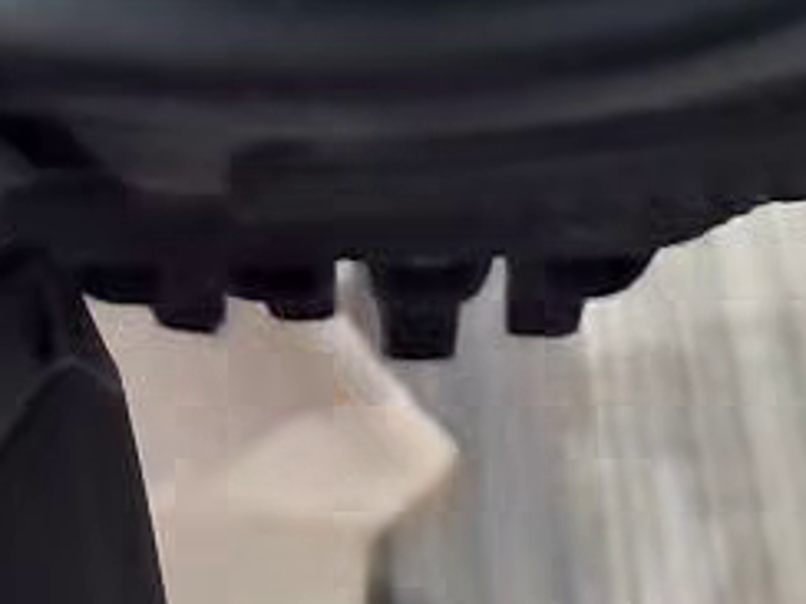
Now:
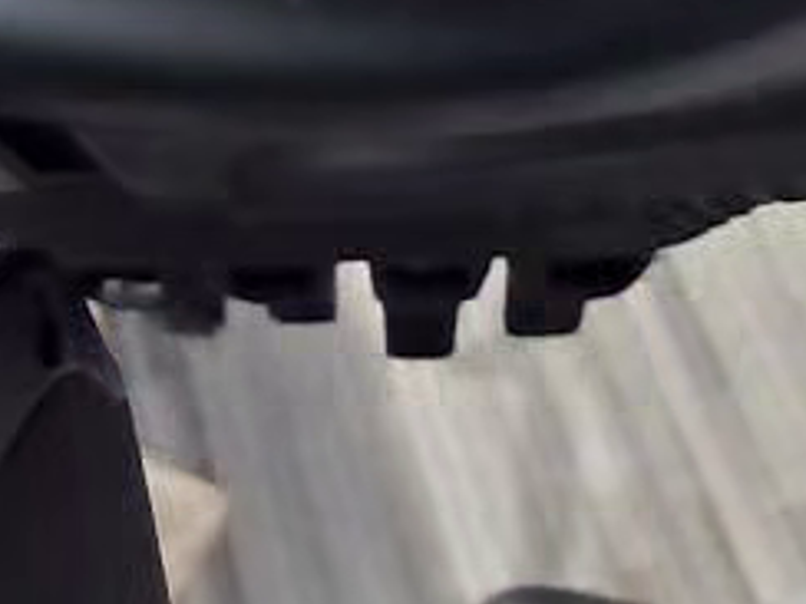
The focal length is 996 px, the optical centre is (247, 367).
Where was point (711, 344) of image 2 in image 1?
out of view
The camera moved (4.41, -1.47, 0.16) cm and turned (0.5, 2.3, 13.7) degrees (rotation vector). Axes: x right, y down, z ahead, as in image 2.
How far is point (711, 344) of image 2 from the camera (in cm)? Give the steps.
Same point in image 1: out of view, so can't triangulate
Depth ≈ 64.6 cm
